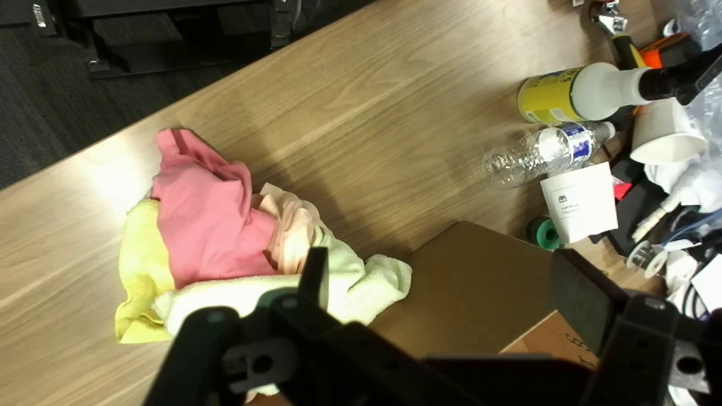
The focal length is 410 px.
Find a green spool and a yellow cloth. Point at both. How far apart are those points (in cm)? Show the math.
Green spool: pixel (544, 232), depth ≈ 63.2 cm
Yellow cloth: pixel (143, 242), depth ≈ 45.7 cm
Gap in the image plane ≈ 51.9 cm
Depth gap = 63.2 - 45.7 = 17.5 cm
Distance = √(gap in the image plane² + depth gap²) = √(51.9² + 17.5²) = 54.8 cm
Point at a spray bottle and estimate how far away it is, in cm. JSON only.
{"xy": [586, 93], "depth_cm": 50.9}
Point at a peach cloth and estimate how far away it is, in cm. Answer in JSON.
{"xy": [294, 226], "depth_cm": 42.3}
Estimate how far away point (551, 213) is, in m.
0.619
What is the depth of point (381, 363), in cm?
8.5
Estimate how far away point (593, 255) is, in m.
0.692
